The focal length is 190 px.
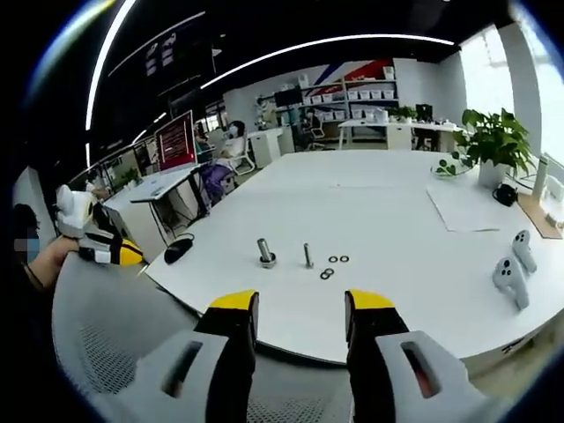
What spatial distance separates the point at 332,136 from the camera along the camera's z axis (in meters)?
4.733

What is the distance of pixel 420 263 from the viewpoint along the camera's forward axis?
31.1 cm

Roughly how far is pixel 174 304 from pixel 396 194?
71.9cm

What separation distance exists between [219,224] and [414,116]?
341.3cm

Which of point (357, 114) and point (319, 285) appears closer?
point (319, 285)

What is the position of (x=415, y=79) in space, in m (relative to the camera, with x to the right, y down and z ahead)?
(3.041, -3.267, 3.027)

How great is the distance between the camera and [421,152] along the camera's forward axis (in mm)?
944

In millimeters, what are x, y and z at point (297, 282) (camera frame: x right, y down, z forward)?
(7, 141, 346)

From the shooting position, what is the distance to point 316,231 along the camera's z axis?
48.0 centimetres

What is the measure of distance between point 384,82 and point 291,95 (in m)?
2.541

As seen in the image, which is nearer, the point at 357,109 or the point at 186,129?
the point at 186,129

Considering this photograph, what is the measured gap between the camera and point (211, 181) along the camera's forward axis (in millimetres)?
2093

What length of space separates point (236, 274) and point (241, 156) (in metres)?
2.201

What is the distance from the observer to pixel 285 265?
392mm

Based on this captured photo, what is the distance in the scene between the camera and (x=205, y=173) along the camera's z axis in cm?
219.0

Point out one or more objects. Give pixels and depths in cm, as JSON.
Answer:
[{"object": "table", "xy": [388, 229], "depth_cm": 42.7}]

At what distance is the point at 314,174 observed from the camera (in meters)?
0.858

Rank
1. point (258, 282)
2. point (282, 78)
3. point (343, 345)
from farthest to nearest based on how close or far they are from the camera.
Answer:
point (282, 78) → point (258, 282) → point (343, 345)
